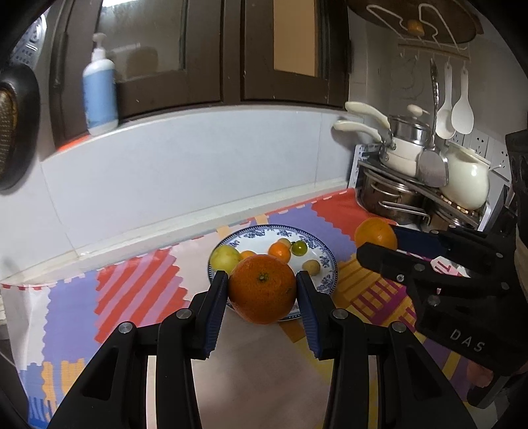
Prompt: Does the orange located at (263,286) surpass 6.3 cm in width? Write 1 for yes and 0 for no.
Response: 0

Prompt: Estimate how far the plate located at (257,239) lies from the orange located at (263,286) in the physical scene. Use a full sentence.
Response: The Euclidean distance from the orange located at (263,286) to the plate located at (257,239) measures 30.3 cm.

